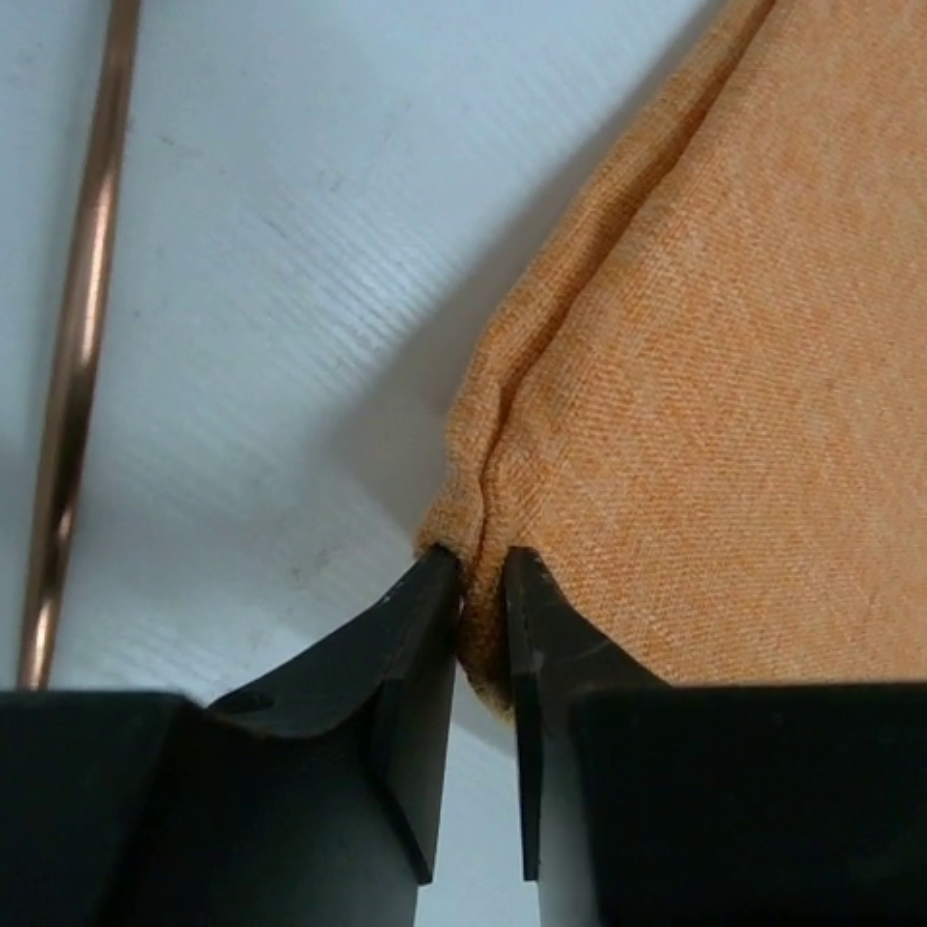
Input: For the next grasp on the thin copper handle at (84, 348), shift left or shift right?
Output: Measured against the claw, the thin copper handle at (84, 348) lies left.
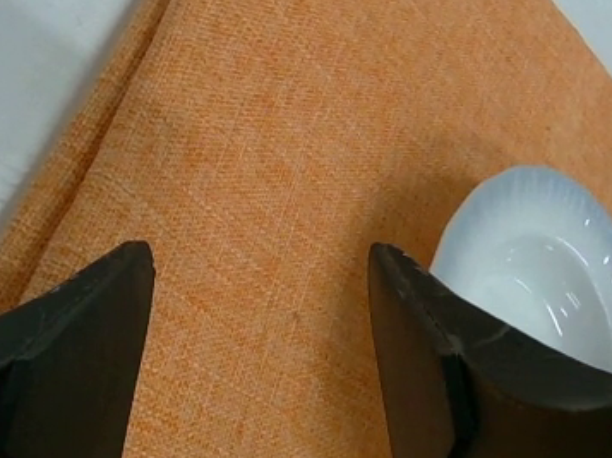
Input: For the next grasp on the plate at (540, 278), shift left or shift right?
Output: Measured against the claw, the plate at (540, 278) lies right.
